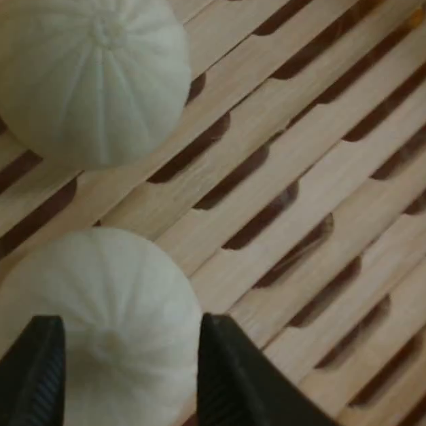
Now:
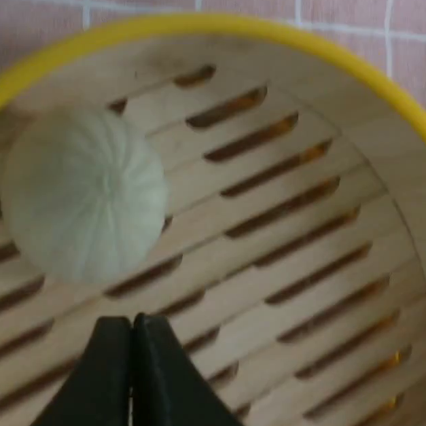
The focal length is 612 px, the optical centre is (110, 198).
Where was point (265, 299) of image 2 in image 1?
[344, 137]
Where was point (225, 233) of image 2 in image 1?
[273, 76]
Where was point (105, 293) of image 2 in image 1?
[151, 180]
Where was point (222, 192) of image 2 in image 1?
[256, 31]
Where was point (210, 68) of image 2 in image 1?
out of view
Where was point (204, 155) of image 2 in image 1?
out of view
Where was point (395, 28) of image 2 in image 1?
out of view
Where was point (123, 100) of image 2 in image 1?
out of view
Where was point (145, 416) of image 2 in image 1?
on the gripper
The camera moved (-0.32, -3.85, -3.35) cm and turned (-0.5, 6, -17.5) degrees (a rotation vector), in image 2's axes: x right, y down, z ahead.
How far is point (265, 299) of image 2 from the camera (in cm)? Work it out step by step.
Match in image 1: (344, 137)
Lens distortion: small
With the camera's turn undone = (344, 137) rotated by (0.5, -6, 17.5) degrees = (282, 195)
Shift in y = 195 - 299 = -104 px
Pixels from centre = 195 - 198 = -3 px
Depth = (focal length * move down - pixels from centre * move ahead) / shift = (612 * (-3.85) - (-3) * (-3.35)) / (-104) = (-2356.2 - 10.05) / (-104) = -2366.25 / (-104) = 22.8 cm
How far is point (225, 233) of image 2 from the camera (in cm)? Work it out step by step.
Match in image 1: (273, 76)
Lens distortion: small
With the camera's turn undone = (273, 76) rotated by (0.5, -6, 17.5) degrees = (236, 117)
Shift in y = 117 - 233 = -116 px
Pixels from centre = 117 - 198 = -81 px
Depth = (focal length * move down - pixels from centre * move ahead) / shift = (612 * (-3.85) - (-81) * (-3.35)) / (-116) = (-2356.2 - 271.35) / (-116) = -2627.55 / (-116) = 22.7 cm
